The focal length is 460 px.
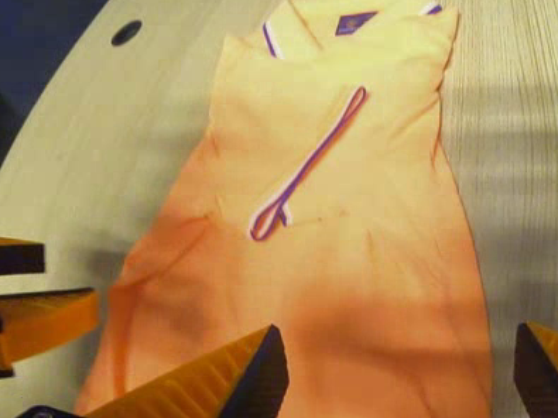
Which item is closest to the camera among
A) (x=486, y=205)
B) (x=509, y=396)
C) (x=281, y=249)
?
(x=509, y=396)

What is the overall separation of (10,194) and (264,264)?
1.366 ft

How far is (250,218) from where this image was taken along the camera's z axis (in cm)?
32.1

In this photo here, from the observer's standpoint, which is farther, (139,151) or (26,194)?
(26,194)

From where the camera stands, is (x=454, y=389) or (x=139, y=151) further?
(x=139, y=151)

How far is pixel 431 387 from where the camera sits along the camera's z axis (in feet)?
0.72

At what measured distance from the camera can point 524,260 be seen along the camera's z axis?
0.23m

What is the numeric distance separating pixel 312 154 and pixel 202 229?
0.10 metres

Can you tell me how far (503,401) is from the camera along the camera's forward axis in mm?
201

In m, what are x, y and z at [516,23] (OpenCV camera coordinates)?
(0.193, -0.174, 0.308)

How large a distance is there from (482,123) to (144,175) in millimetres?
295

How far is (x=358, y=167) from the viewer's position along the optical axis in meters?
0.30

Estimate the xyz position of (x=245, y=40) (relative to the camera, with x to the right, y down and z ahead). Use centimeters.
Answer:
(-4.1, -19.4, 43.9)

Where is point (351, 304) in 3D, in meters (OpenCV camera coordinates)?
(0.040, 0.065, 0.262)

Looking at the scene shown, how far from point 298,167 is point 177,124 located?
0.16 meters

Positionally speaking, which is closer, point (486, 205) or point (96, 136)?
point (486, 205)

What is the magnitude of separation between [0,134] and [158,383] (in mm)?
785

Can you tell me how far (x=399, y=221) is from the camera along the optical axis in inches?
10.73

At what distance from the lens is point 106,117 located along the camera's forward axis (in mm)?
490

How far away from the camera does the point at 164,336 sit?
30.8cm

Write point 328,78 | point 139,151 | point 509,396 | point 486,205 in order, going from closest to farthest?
point 509,396 < point 486,205 < point 328,78 < point 139,151

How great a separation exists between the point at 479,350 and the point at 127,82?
1.589 ft

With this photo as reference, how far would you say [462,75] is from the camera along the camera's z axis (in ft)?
1.01
